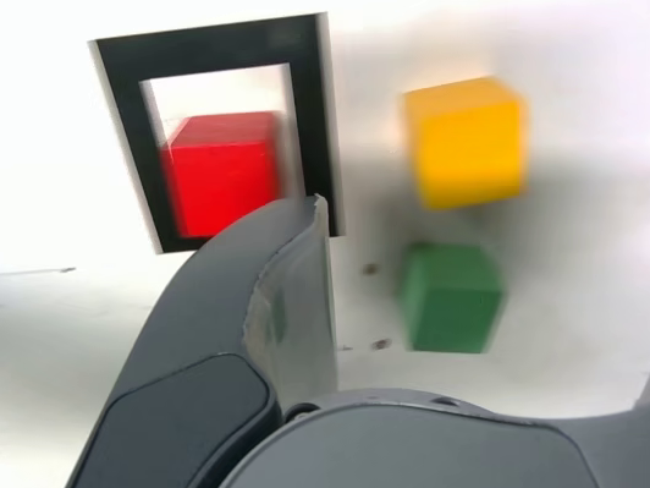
Question: Is it pixel (463, 153) or pixel (345, 301) that's farther from the camera?
Answer: pixel (345, 301)

Question: Work out how far pixel (340, 340) is from the camera's viewpoint. (Unit: inches) Roughly is fine. Just the number.
Answer: 11

Question: Pixel (438, 16) is how far from the camera (inches)? Roughly is fine. Just the number.
Answer: 8

